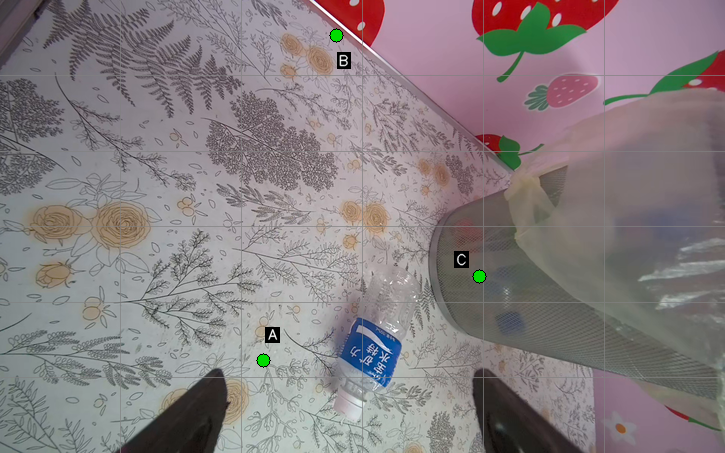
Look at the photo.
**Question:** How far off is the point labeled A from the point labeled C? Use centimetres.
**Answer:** about 27.7 cm

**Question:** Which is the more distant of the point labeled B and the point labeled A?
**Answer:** the point labeled B

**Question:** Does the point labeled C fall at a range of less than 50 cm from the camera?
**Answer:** yes

